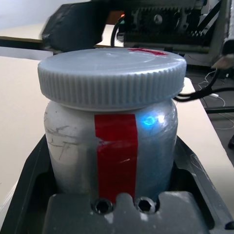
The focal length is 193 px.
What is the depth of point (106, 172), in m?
0.072
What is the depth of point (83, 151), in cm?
7.0
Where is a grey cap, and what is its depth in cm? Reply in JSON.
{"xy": [111, 75], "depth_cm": 6.0}
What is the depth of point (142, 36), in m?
0.151
